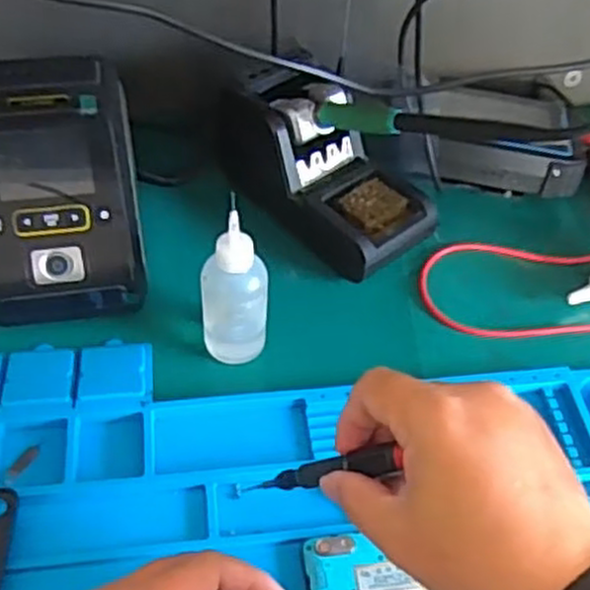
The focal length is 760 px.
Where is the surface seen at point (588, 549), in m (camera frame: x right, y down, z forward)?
(0.096, 0.084, 0.241)

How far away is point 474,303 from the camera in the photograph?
1.641 ft

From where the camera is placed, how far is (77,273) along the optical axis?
429 millimetres

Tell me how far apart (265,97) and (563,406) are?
0.27m

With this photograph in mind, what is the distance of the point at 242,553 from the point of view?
377mm

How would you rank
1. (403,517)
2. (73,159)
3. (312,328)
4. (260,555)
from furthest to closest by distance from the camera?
(312,328) > (73,159) > (260,555) > (403,517)

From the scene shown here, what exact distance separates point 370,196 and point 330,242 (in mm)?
40

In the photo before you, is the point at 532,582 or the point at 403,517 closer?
the point at 532,582

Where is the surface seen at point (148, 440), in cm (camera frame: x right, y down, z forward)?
(-7.9, 7.9, 41.0)

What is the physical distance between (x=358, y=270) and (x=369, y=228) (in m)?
0.03

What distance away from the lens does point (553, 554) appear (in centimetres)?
23.8

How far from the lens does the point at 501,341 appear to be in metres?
0.48

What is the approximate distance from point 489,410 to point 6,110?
32.4 centimetres

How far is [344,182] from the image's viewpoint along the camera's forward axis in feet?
1.69

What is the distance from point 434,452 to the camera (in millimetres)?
258

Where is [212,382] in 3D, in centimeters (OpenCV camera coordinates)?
(-5.2, 5.6, 47.7)

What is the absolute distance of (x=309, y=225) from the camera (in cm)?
50.7

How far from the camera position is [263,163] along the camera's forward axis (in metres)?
0.51

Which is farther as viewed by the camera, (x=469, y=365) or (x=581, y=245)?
(x=581, y=245)

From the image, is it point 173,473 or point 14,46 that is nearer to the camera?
point 173,473

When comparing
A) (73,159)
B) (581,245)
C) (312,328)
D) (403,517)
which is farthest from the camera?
(581,245)

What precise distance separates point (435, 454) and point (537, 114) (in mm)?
402

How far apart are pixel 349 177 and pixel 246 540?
0.839 ft
